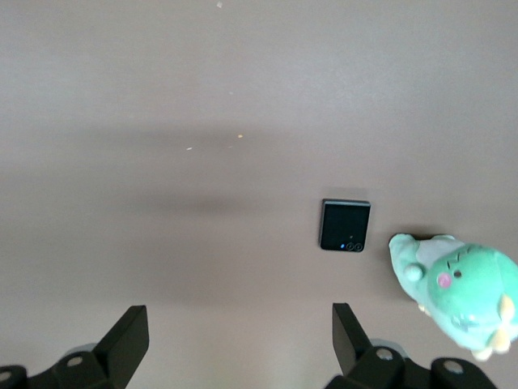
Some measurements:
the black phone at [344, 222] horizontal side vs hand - right
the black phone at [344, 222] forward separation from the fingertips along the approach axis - 32.9cm
